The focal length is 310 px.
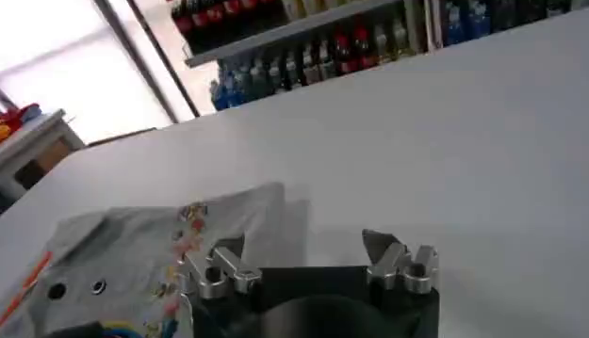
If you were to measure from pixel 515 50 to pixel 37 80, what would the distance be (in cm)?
285.0

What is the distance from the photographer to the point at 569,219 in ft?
0.673

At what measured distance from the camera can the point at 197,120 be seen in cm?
56.2

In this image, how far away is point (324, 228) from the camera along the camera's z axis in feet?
0.889

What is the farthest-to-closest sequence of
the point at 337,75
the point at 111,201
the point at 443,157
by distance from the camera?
the point at 337,75 → the point at 111,201 → the point at 443,157

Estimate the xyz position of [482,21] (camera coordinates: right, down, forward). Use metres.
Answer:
(0.650, -0.509, 1.066)

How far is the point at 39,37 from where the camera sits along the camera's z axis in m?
2.027

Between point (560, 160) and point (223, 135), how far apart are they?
0.400 meters

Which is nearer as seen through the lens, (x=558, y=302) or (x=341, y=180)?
(x=558, y=302)

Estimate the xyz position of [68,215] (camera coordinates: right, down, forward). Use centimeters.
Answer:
(-33.1, 6.8, 45.4)

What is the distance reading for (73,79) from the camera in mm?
2195

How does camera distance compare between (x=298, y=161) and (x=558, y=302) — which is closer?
(x=558, y=302)

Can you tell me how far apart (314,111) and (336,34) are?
3.086 feet

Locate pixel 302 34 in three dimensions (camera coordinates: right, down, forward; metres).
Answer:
(0.034, -0.601, 1.399)

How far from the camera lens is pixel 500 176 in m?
0.250

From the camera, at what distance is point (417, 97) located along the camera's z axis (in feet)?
1.250

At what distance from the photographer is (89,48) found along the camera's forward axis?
2036 millimetres

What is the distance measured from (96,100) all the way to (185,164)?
7.544ft

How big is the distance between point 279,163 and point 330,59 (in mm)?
975

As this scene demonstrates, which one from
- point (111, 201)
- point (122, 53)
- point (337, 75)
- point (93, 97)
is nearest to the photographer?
point (111, 201)

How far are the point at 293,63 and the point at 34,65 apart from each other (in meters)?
2.018

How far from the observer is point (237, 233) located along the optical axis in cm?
30.2

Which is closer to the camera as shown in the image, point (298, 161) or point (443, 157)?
point (443, 157)
